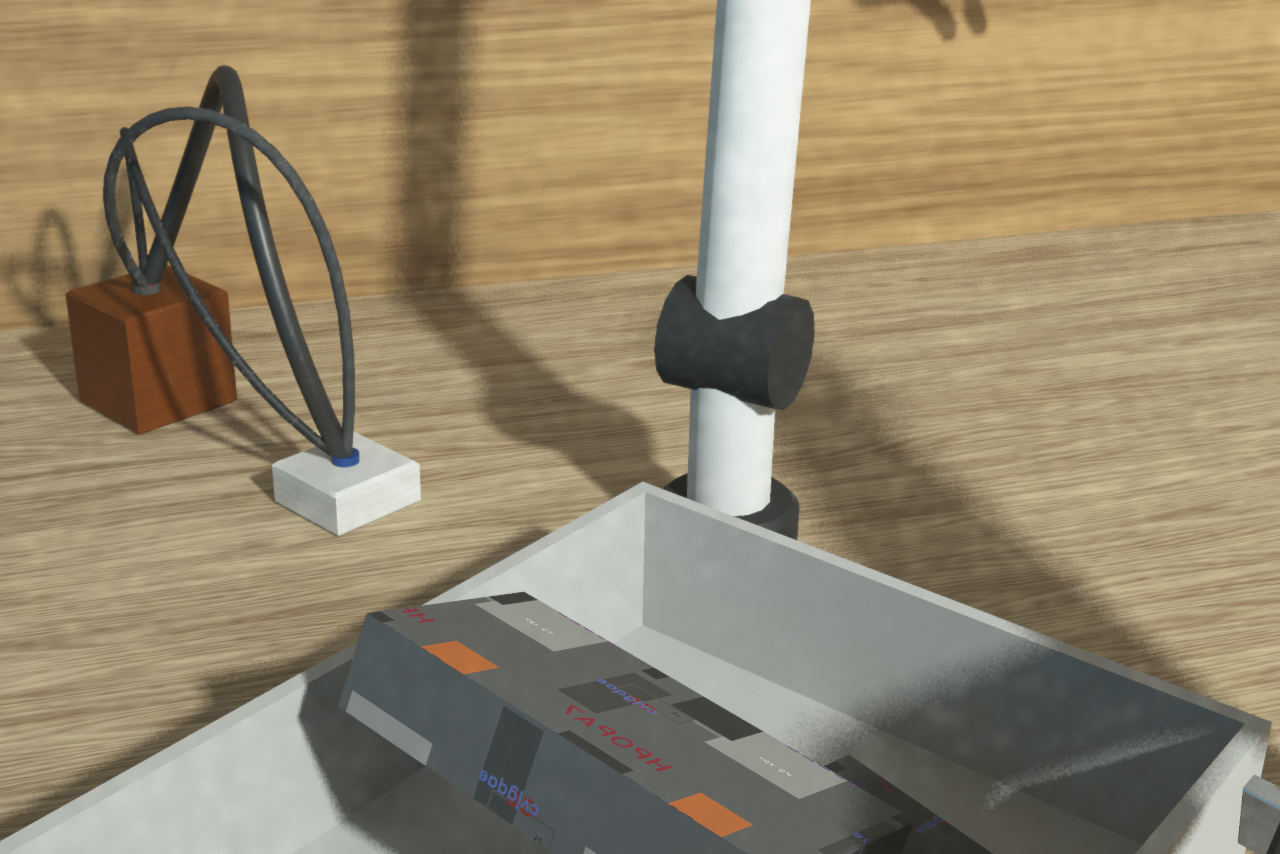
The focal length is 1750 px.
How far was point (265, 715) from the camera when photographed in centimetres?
65.0

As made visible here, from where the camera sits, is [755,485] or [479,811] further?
[755,485]

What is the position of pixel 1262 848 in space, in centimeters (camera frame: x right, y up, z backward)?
(15.2, -10.3, -42.8)

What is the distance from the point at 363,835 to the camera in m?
0.695

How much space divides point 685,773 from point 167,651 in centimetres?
33.9

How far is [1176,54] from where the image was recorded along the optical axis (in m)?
1.354

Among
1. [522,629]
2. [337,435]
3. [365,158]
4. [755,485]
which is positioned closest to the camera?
[522,629]

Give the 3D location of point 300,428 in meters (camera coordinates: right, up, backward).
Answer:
(-0.180, -0.001, -0.928)

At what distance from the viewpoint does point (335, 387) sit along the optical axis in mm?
1091

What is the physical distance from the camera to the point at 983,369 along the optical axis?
3.723 feet

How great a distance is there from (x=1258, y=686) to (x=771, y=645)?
0.228 m

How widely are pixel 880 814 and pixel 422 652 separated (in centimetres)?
16.6

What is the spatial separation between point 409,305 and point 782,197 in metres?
0.462

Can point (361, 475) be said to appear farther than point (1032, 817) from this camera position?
Yes

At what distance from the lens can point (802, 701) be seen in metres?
0.785

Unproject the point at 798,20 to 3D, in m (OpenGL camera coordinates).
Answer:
(0.071, 0.183, -0.786)

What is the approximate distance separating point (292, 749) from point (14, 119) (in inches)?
23.84

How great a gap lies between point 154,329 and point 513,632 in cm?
44.8

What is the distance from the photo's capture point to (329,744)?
26.91 inches

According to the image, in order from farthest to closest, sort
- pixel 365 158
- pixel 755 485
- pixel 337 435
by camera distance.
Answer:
1. pixel 365 158
2. pixel 337 435
3. pixel 755 485

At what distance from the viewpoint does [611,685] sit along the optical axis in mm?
628

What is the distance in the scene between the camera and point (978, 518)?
951 mm

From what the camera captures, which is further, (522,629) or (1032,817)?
(1032,817)
